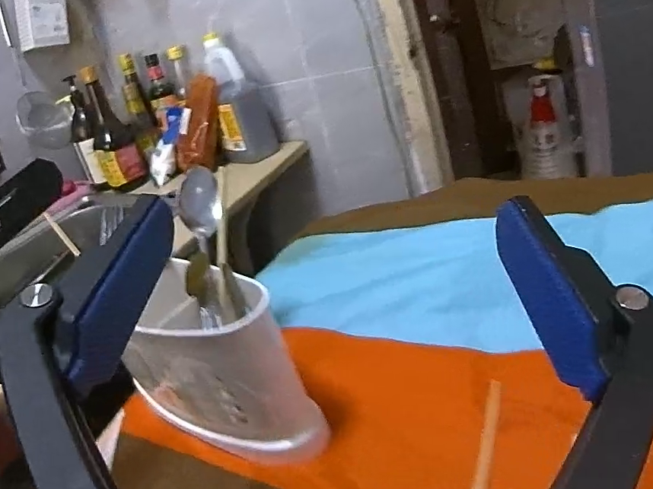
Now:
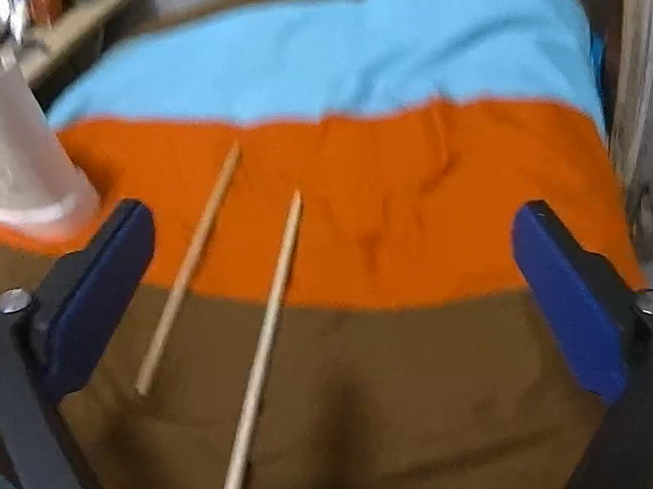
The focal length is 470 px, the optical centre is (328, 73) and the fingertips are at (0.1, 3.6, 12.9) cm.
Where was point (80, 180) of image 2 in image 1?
[315, 412]
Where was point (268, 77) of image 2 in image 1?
[512, 302]
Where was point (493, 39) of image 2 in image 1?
out of view
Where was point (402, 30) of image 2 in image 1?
[646, 252]
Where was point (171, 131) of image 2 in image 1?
[408, 356]
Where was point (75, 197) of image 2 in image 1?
[310, 433]
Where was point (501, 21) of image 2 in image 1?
out of view
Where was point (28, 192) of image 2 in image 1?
[258, 424]
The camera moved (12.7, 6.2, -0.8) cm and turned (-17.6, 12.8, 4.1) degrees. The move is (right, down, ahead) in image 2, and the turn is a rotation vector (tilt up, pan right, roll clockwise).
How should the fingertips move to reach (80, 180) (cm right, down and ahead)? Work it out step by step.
In image 1: (315, 412)
Lens distortion: too large to triangulate
Depth by eye ≈ 30.8 cm
Right of the camera ≈ -18.5 cm
Down from the camera ≈ 8.0 cm
From the fingertips = (right, down, depth) − fingertips = (-18.5, 8.0, 30.8) − (0.1, 3.6, 12.9) = (-18.6, 4.4, 17.9) cm
Between the fingers? no
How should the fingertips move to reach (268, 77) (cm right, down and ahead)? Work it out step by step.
In image 1: (512, 302)
Lens distortion: too large to triangulate
Depth by eye ≈ 38.8 cm
Right of the camera = (x − centre x) × depth ÷ focal length = (268 − 328) × 38.8 ÷ 470 = -5.0 cm
Down from the camera = (y − centre y) × depth ÷ focal length = (77 − 73) × 38.8 ÷ 470 = 0.3 cm
From the fingertips = (right, down, depth) − fingertips = (-5.0, 0.3, 38.8) − (0.1, 3.6, 12.9) = (-5.1, -3.3, 25.9) cm
Between the fingers? no
